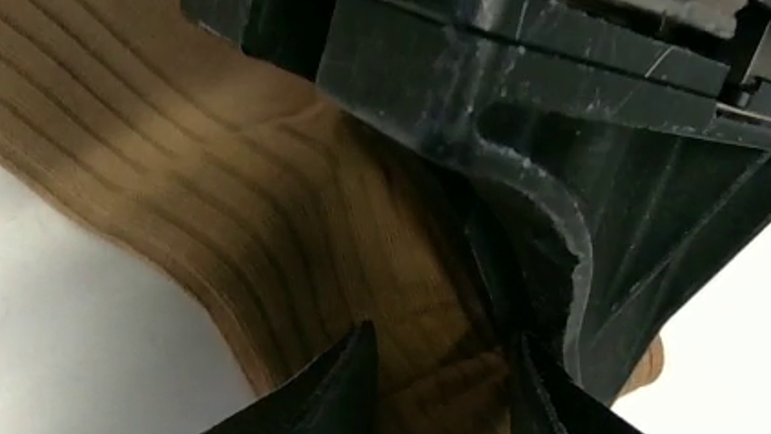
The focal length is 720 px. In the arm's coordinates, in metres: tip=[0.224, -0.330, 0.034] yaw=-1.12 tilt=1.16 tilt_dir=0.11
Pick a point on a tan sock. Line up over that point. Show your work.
Tan sock: at (41, 33)
Going straight down, the gripper lands at: (441, 346)
Offset right in the picture ~ -0.076 m
Offset up in the picture ~ 0.056 m
Picture right, in the arm's axes = (cos(yaw), sin(yaw)) = (cos(-1.12), sin(-1.12)) = (0.436, -0.900)
Picture up, in the arm's axes = (-sin(yaw), cos(yaw)) = (0.900, 0.436)
Move = offset right * picture right + offset up * picture up = -0.076 * (0.436, -0.900) + 0.056 * (0.900, 0.436) = (0.017, 0.093) m
Goal = tip + move = (0.224, -0.330) + (0.017, 0.093) = (0.241, -0.237) m
Length of the move = sqrt(0.017**2 + 0.093**2) = 0.095 m
Already lined up (within 0.02 m)? 0.095 >= 0.02, so no
